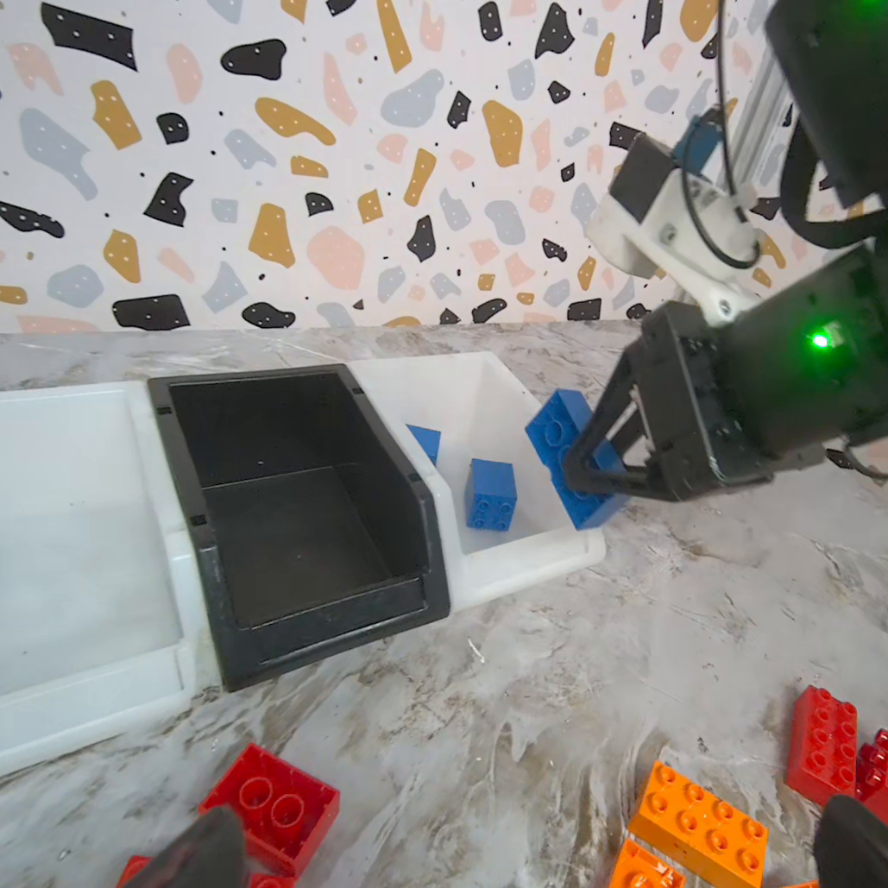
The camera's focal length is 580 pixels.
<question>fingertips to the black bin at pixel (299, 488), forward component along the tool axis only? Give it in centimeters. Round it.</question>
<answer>32 centimeters</answer>
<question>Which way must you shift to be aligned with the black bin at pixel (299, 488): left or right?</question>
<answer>Left</answer>
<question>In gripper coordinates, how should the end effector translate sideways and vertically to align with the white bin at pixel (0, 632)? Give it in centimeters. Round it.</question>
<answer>Left by 27 centimeters; down by 9 centimeters</answer>
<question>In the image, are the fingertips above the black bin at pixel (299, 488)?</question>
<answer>No</answer>
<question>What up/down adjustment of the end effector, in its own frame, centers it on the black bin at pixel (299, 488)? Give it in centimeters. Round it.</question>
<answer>Down by 9 centimeters</answer>
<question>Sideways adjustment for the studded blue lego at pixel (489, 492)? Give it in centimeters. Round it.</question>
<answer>Left by 2 centimeters</answer>
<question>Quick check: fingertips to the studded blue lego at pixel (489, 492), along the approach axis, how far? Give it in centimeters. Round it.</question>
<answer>32 centimeters</answer>
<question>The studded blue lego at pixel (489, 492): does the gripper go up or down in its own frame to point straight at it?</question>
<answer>Down</answer>
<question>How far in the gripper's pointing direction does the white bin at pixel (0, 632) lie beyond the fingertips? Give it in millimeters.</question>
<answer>180 millimeters</answer>
